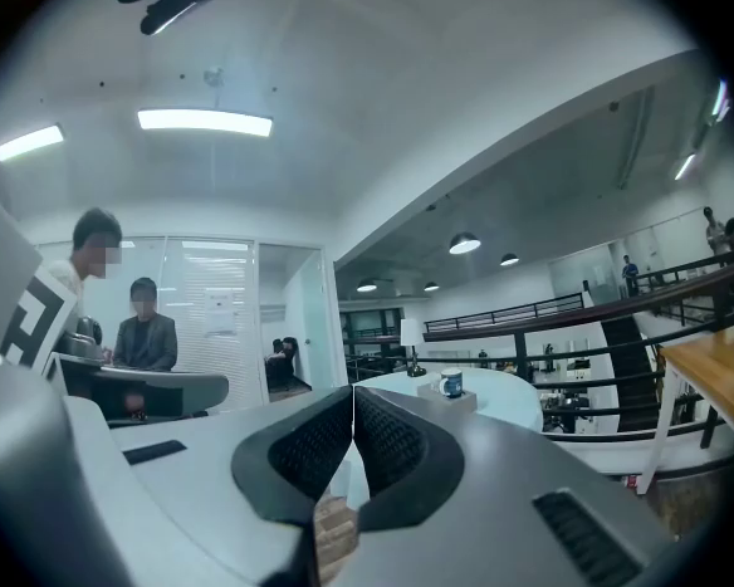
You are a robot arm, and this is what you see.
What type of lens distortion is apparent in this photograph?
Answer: Wide-angle, fisheye-like distortion
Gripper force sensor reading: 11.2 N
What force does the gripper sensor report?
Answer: The gripper sensor reports a force of 11.2 N.
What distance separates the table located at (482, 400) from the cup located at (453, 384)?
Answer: 0.19 m
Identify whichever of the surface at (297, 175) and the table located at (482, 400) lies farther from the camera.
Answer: The surface at (297, 175)
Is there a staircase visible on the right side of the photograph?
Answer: Yes, a dark staircase is visible on the right side.
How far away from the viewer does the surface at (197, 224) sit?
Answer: 1.66 m
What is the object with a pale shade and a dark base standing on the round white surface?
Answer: A table lamp
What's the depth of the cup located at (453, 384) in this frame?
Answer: 0.58 m
